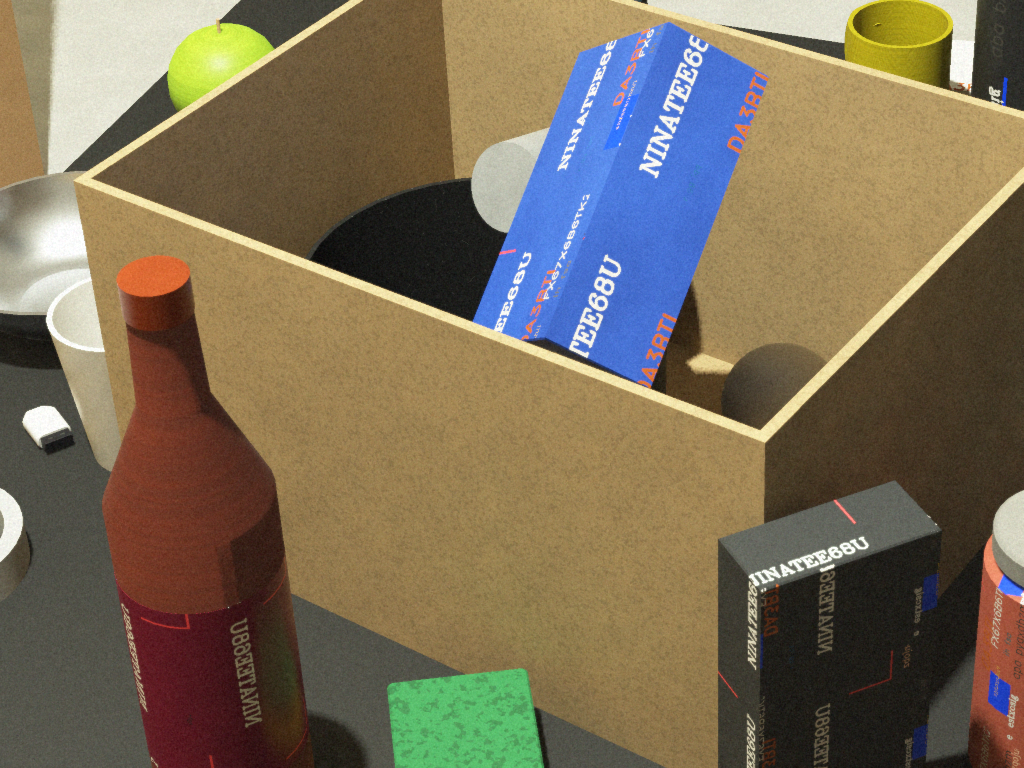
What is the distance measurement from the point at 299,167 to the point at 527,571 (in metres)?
0.313

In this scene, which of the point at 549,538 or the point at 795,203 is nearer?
the point at 549,538

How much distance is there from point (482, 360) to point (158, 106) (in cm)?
68.4

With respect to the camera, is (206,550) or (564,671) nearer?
(206,550)

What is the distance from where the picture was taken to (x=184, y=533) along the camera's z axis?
1041mm

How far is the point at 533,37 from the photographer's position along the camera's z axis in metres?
1.399

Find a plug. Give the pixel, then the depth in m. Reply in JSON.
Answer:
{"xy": [48, 428], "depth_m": 1.410}

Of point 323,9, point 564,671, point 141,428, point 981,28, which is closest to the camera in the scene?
point 141,428

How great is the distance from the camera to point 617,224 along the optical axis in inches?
45.18

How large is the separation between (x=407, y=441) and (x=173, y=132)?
0.727 ft

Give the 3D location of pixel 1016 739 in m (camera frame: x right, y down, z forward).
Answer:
(0.231, 0.163, 1.124)

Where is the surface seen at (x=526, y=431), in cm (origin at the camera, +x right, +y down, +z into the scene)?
(0.7, 2.2, 111.6)

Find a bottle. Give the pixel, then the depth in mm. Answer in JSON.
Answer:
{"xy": [199, 553], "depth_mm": 1044}

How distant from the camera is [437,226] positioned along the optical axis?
1413mm

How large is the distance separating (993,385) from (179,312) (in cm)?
44.5

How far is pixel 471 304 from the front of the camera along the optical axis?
1.448 metres

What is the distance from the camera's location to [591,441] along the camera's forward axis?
43.01 inches

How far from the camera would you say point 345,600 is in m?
1.273

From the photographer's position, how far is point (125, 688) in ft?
4.091
